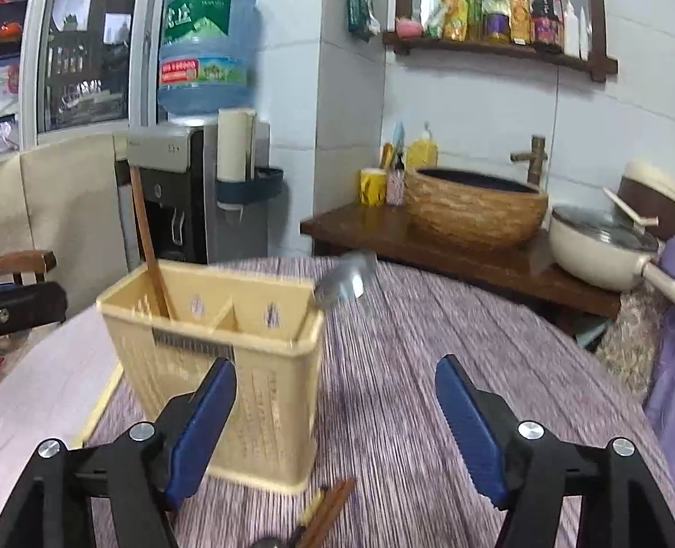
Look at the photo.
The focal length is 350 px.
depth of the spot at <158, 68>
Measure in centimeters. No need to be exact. The distance from the camera to the spot at <158, 68> comes out to 85 centimetres.
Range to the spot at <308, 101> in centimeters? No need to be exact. The camera is separated from the spot at <308, 101> by 82 centimetres.
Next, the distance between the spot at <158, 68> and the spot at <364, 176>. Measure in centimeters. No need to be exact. The distance separating the spot at <158, 68> and the spot at <364, 176> is roughly 75 centimetres.
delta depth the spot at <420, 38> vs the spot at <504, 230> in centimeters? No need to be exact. The depth of the spot at <420, 38> exceeds that of the spot at <504, 230> by 19 centimetres.
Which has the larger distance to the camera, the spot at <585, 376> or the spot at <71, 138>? Comparing the spot at <71, 138> and the spot at <585, 376>, the more distant object is the spot at <71, 138>.
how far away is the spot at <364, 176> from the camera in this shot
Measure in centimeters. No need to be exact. In this image, the depth of the spot at <364, 176> is roughly 105 centimetres.
